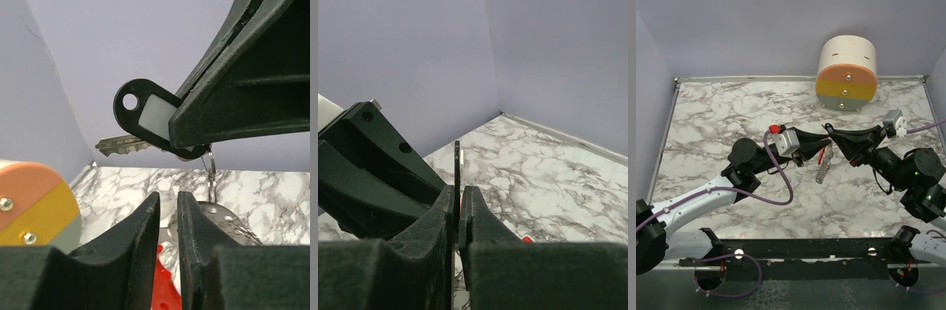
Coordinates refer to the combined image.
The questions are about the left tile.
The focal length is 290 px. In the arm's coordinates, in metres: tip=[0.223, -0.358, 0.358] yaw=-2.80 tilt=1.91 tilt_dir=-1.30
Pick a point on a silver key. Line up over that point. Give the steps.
Silver key: at (121, 142)
Going straight down, the gripper lands at: (169, 197)
Gap right in the picture: about -0.011 m
Gap up in the picture: about -0.011 m, after correcting for the viewing angle (in raw pixels, the point is above the landing spot)
Picture right, in the arm's axes = (cos(yaw), sin(yaw)) = (cos(-2.80), sin(-2.80)) = (-0.942, -0.335)
Picture up, in the arm's axes = (-sin(yaw), cos(yaw)) = (0.335, -0.942)
Move = gap right * picture right + gap up * picture up = -0.011 * (-0.942, -0.335) + (-0.011) * (0.335, -0.942) = (0.007, 0.014) m
Target = tip + move = (0.223, -0.358) + (0.007, 0.014) = (0.230, -0.344) m
Length of the move = sqrt(0.007^2 + 0.014^2) = 0.016 m
Lined up before moving (within 0.02 m)? 0.016 < 0.02, so yes
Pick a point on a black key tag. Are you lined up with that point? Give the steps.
Black key tag: at (148, 116)
Going straight down, the gripper lands at: (169, 197)
Gap right in the picture: about 0.002 m
Gap up in the picture: about -0.006 m, after correcting for the viewing angle (in raw pixels, the point is above the landing spot)
Picture right, in the arm's axes = (cos(yaw), sin(yaw)) = (cos(-2.80), sin(-2.80)) = (-0.942, -0.335)
Picture up, in the arm's axes = (-sin(yaw), cos(yaw)) = (0.335, -0.942)
Move = gap right * picture right + gap up * picture up = 0.002 * (-0.942, -0.335) + (-0.006) * (0.335, -0.942) = (-0.004, 0.005) m
Target = tip + move = (0.223, -0.358) + (-0.004, 0.005) = (0.219, -0.353) m
Length of the move = sqrt((-0.004)^2 + 0.005^2) = 0.006 m
Lined up (within 0.02 m)? 0.006 < 0.02, so yes
